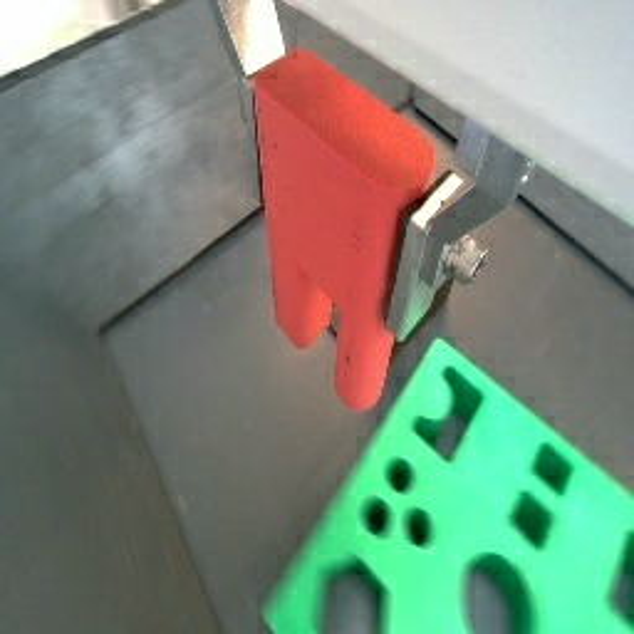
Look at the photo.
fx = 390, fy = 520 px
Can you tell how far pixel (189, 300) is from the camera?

It's roughly 0.452m from the lens.

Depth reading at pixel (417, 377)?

Its depth is about 0.344m.

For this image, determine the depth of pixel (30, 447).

The depth is 0.297m.

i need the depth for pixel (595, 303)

Roughly 0.431m from the viewpoint.

